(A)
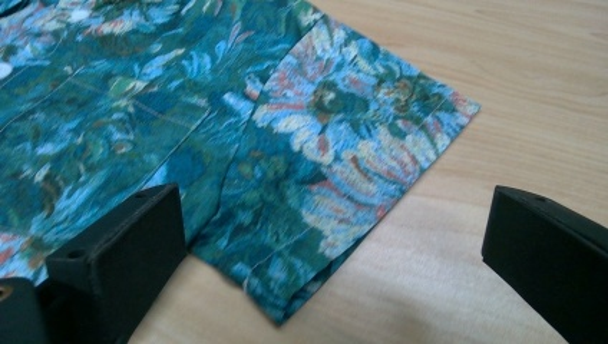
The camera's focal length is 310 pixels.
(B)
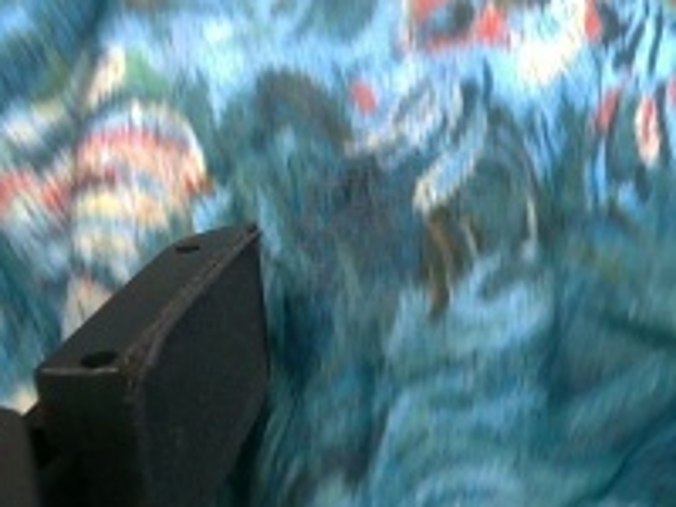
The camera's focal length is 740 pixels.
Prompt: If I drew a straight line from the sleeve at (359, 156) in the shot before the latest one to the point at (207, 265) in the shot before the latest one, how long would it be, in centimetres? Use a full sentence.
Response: The segment joining the sleeve at (359, 156) in the shot before the latest one and the point at (207, 265) in the shot before the latest one has a length of 8.8 cm.

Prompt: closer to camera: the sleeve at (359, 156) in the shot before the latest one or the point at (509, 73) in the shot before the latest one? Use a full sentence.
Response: The sleeve at (359, 156) in the shot before the latest one and the point at (509, 73) in the shot before the latest one differ in depth, and the closer of them is the sleeve at (359, 156) in the shot before the latest one.

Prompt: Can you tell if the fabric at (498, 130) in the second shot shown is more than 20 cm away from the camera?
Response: no

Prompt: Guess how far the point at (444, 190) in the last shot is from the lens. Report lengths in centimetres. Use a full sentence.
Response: From the lens, the point at (444, 190) in the last shot is about 13.3 cm away.

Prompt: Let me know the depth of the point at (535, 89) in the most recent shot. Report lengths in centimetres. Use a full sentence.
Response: The point at (535, 89) in the most recent shot has a depth from the camera of 14.0 cm.

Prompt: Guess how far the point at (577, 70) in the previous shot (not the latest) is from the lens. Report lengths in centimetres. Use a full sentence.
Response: From where the picture was taken, the point at (577, 70) in the previous shot (not the latest) is about 19.3 cm away.

